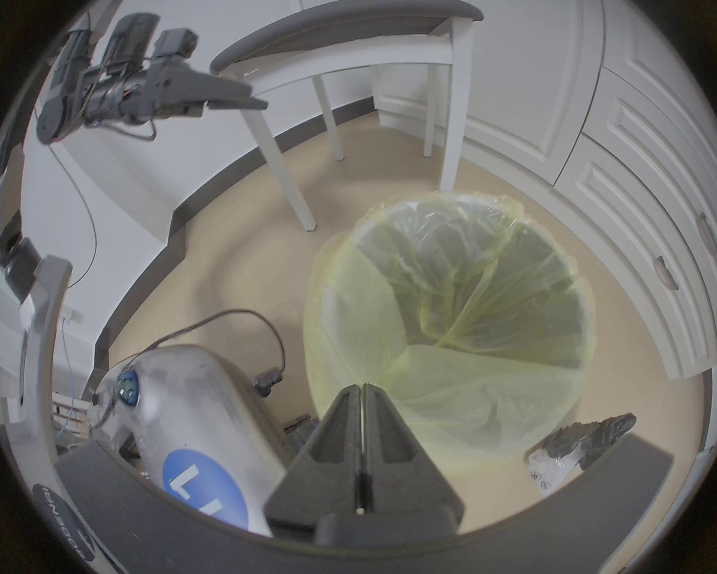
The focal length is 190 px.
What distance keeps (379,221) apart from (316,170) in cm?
66.0

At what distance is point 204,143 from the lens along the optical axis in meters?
0.568

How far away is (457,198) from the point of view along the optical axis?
157 mm

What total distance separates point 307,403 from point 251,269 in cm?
38.3

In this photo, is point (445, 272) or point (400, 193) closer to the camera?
point (445, 272)

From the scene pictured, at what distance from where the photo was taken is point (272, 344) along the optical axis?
1.301 feet

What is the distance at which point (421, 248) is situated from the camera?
0.197 meters

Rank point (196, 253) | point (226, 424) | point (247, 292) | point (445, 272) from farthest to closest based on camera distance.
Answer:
point (196, 253), point (247, 292), point (445, 272), point (226, 424)

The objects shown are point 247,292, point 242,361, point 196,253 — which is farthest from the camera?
point 196,253

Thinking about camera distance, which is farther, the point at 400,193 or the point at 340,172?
the point at 340,172

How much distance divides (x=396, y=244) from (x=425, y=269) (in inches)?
1.90

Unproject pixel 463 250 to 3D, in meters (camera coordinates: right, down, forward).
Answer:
(0.113, -0.040, 0.191)

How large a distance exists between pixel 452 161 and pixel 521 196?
1.290 feet

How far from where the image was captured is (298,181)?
65.8cm

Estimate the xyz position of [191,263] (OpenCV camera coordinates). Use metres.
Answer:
(-0.630, -0.092, 0.586)

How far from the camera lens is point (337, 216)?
527 millimetres

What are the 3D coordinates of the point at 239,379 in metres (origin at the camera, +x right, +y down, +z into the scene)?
(-0.131, 0.101, 0.179)

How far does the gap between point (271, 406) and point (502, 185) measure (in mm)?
867

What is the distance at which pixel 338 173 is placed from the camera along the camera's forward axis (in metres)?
0.628

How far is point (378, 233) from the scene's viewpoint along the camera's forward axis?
6.60 inches

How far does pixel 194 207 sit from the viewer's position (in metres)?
0.730

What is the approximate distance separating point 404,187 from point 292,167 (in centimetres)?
50.3

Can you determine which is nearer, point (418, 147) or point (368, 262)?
point (368, 262)
